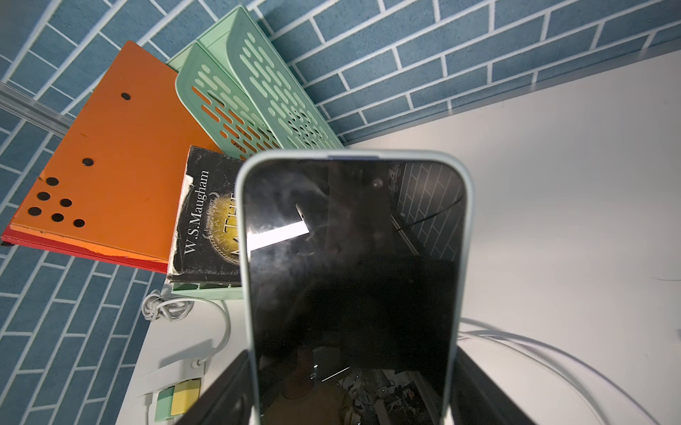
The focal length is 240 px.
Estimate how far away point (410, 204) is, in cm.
7.7
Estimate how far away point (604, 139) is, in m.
0.307
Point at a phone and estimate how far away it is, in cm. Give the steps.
Position in the image: (322, 291)
Opposite edges: (243, 287), (463, 287)
Size in the image = 463 − 243 = 220 px
True size ≈ 7.3 cm
Depth = focal length × true size ÷ size in the image = 240 × 7.3 ÷ 220 = 8.0 cm
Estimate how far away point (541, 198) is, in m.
0.313
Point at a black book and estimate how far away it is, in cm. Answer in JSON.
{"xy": [204, 253], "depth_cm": 28.6}
